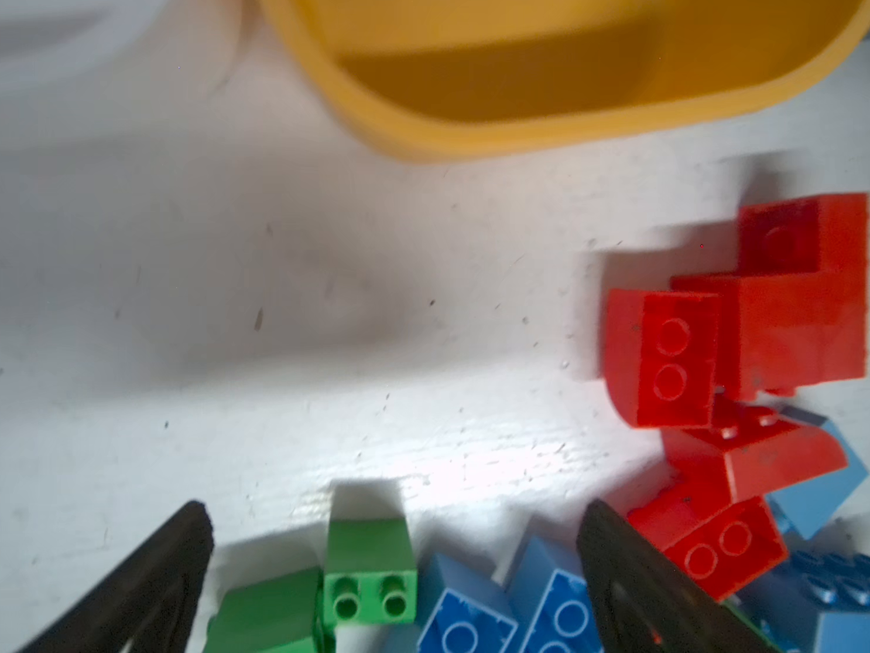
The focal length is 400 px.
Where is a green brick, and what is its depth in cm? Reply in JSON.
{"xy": [372, 568], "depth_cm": 13.6}
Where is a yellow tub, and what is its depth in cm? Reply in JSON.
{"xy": [466, 53], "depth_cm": 15.1}
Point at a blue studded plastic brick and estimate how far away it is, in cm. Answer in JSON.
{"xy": [548, 592], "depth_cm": 14.5}
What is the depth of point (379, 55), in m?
0.148
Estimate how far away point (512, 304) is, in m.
0.162
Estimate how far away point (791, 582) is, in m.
0.161
